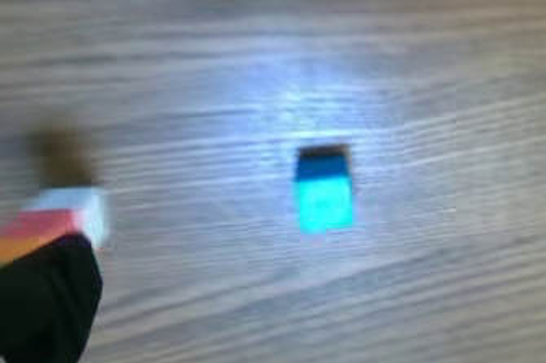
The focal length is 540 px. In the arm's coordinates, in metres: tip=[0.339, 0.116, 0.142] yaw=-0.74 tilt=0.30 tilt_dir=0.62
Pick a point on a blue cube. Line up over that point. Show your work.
Blue cube: pixel (325, 191)
Spot straight below the gripper: (332, 97)
Gap right in the image ≈ -0.003 m
Gap up in the image ≈ -0.038 m
Image right, in the arm's axes = (cos(yaw), sin(yaw)) = (cos(-0.74), sin(-0.74)) = (0.738, -0.674)
Image up, in the arm's axes = (-sin(yaw), cos(yaw)) = (0.674, 0.738)
Move = gap right × image right + gap up × image up = -0.003 × (0.738, -0.674) + (-0.038) × (0.674, 0.738) = (-0.028, -0.026) m
Target = tip + move = (0.339, 0.116) + (-0.028, -0.026) = (0.311, 0.090) m
Length of the move = √((-0.028)² + (-0.026)²) = 0.038 m
Lined up before the move (within 0.02 m)? 0.038 ≥ 0.02, so no
